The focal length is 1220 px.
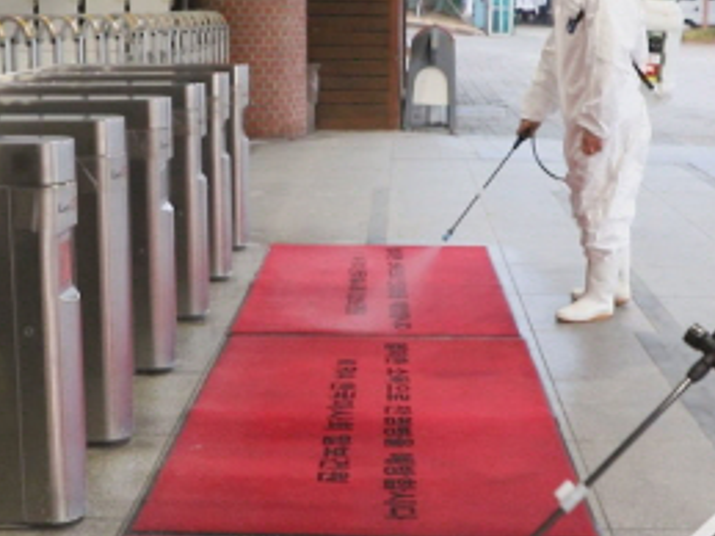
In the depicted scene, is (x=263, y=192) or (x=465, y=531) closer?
(x=465, y=531)

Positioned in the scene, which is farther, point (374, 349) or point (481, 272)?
point (481, 272)

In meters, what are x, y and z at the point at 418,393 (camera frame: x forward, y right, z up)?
(3.85, 0.19, -0.39)

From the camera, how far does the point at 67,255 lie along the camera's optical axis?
9.20 feet

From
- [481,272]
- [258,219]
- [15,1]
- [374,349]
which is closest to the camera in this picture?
[374,349]

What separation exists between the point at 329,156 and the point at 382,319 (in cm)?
500

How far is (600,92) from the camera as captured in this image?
443cm

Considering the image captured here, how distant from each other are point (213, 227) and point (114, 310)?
2.00m

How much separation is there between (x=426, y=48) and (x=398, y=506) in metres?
8.96

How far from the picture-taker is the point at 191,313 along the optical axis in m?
4.66

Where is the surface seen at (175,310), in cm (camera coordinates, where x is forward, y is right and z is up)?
(434, -65, -15)

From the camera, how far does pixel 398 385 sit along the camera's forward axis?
12.9 feet

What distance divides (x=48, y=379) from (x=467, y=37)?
2304cm

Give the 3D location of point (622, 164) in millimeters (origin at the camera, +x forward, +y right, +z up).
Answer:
(4591, 999, 392)

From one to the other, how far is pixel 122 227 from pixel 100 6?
7516 millimetres

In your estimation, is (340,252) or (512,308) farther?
(340,252)

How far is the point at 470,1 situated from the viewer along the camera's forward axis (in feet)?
80.3

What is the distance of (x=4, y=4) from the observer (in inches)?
411

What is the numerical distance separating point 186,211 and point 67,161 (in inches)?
71.7

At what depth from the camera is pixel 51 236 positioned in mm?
2707

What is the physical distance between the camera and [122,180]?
328cm

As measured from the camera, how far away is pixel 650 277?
17.9 feet

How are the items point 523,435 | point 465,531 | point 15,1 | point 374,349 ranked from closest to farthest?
point 465,531
point 523,435
point 374,349
point 15,1
